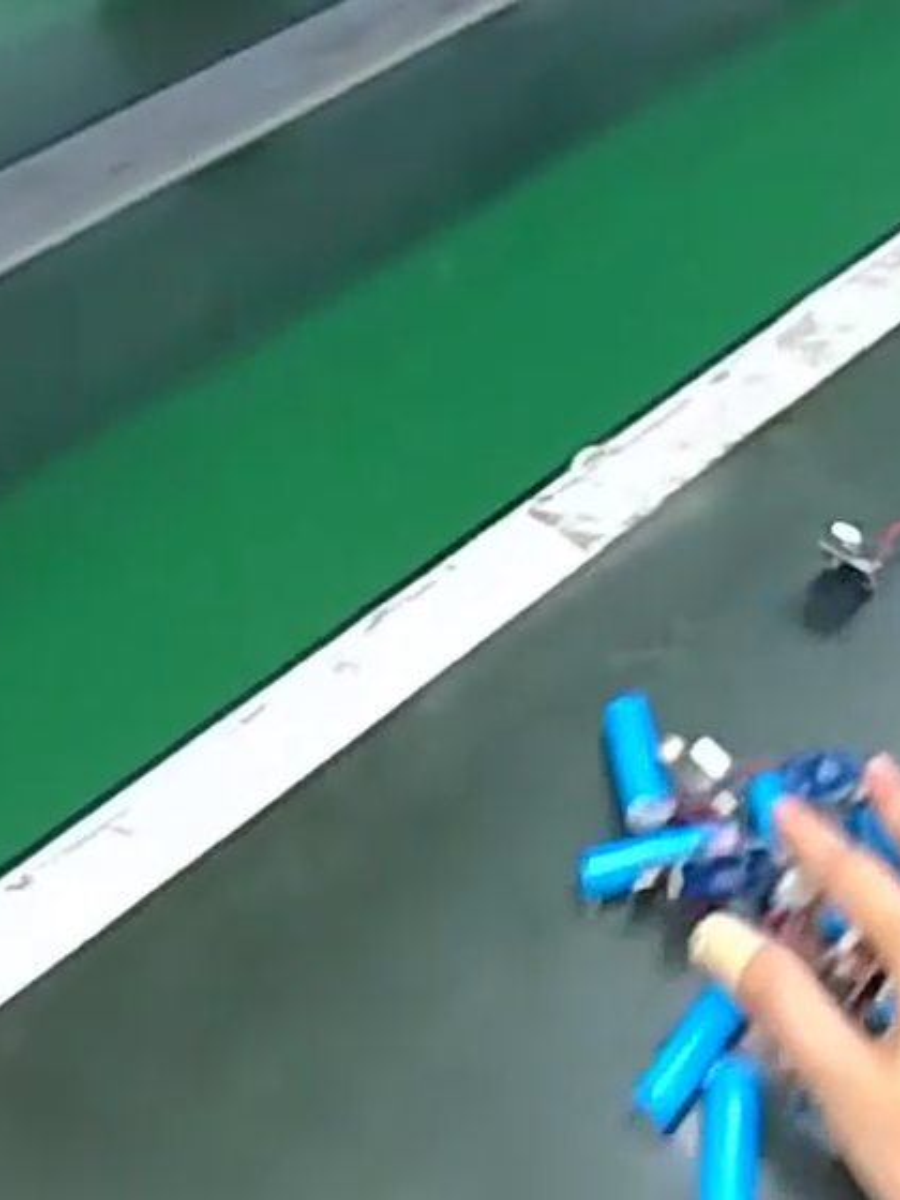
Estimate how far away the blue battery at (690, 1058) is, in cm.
44.3
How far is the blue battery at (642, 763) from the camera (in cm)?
51.1
